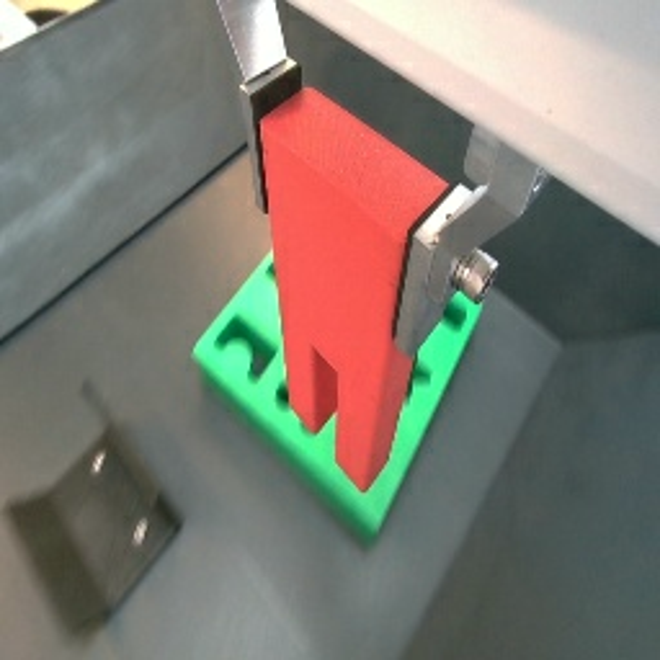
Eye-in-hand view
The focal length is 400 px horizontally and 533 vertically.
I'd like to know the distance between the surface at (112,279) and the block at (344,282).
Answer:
18.6 in
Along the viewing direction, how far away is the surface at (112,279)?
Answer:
20.6 in
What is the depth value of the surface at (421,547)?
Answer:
15.3 in
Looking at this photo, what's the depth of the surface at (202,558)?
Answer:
15.1 in
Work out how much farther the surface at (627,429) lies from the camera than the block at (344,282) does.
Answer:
8.5 in
